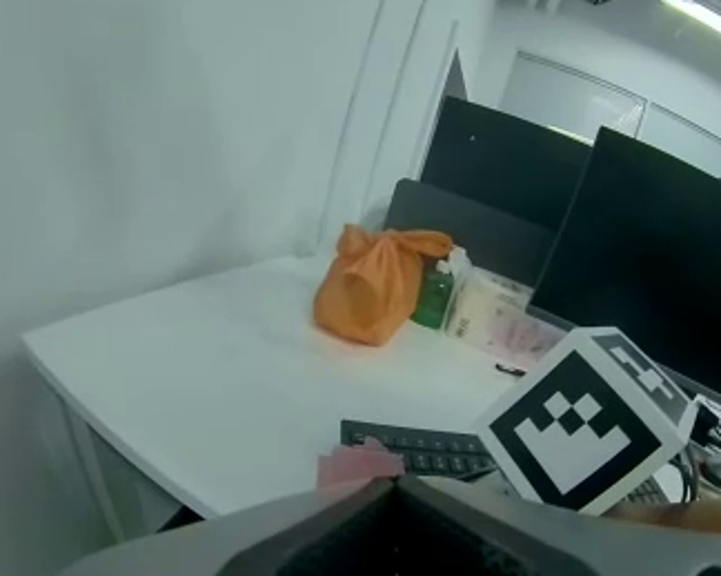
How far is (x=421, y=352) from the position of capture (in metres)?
0.54

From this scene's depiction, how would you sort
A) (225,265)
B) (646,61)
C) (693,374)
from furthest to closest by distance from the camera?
(646,61) → (225,265) → (693,374)

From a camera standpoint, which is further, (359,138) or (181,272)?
(359,138)

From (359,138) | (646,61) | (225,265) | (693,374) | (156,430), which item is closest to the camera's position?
(156,430)

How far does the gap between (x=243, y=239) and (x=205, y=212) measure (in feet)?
0.44

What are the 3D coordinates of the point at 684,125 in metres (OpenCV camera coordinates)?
(2.738, -1.489, 2.032)

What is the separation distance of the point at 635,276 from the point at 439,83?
1.55m

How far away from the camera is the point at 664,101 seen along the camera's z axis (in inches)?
81.00

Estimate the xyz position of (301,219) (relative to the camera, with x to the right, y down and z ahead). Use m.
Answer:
(-0.159, -0.186, 0.899)

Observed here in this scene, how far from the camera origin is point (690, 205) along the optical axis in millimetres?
362

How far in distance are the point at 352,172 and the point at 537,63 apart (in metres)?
2.56

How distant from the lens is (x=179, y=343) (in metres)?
0.40

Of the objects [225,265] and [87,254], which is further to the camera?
[225,265]

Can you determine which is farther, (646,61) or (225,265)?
(646,61)

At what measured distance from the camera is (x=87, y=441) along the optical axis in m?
0.34

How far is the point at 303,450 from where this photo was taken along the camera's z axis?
29.2 cm

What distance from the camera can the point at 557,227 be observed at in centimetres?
67.9

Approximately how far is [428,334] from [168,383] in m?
0.44

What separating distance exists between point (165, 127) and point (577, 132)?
3.10 meters

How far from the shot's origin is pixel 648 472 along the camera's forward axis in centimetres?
8.4

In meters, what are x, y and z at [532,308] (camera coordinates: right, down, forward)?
(0.278, 0.030, 0.501)

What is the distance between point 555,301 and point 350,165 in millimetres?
780

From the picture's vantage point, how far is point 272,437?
0.30m
